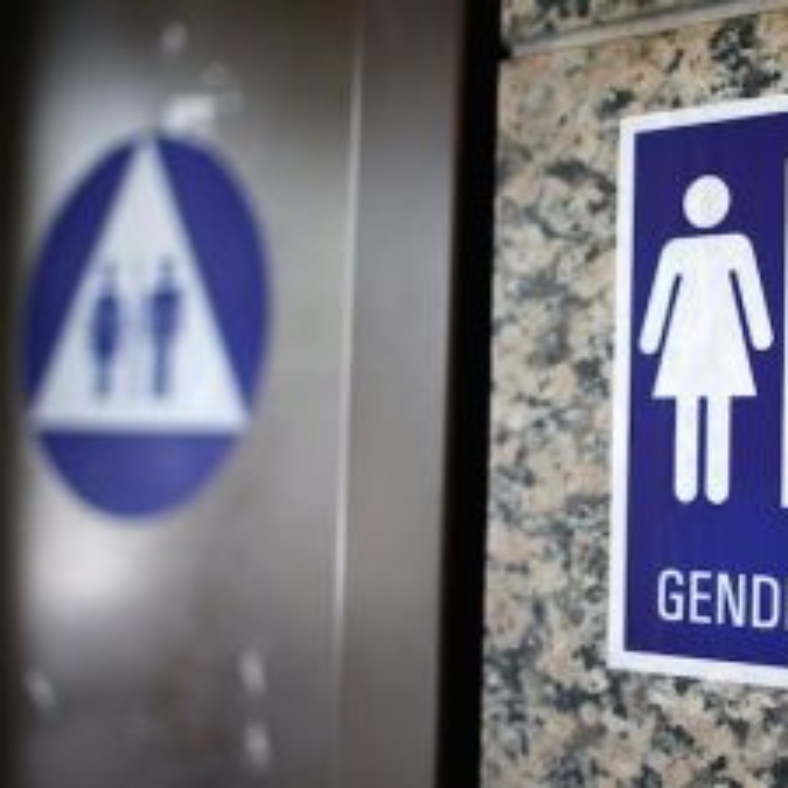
1. Which is nearer in depth, the round blue sign located at column 145, row 327 or point column 786, row 232?
(A) the round blue sign located at column 145, row 327
(B) point column 786, row 232
(B) point column 786, row 232
2. Which is nearer in depth, point column 29, row 264 or point column 758, row 495?
(A) point column 758, row 495
(B) point column 29, row 264
(A) point column 758, row 495
3. Say the depth of the blue circle.
(A) 2.08 m
(B) 1.40 m
(B) 1.40 m
4. the depth at point column 29, row 611?
(A) 1.51 m
(B) 0.78 m
(A) 1.51 m
